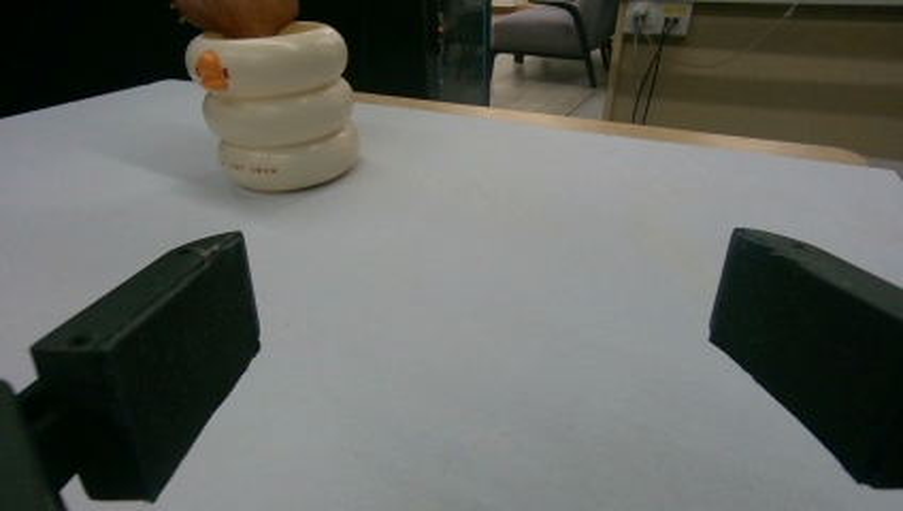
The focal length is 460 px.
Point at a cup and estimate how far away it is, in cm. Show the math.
Pixel: (280, 105)
Endpoints: (264, 36), (283, 190)
Apparent size = √((283 − 264)² + (190 − 36)²) = 155 px
True size ≈ 9.6 cm
Depth = focal length × true size ÷ apparent size = 460 × 9.6 ÷ 155 = 28.5 cm
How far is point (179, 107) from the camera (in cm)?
52.6
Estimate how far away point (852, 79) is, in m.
1.143
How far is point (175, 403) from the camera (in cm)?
6.7
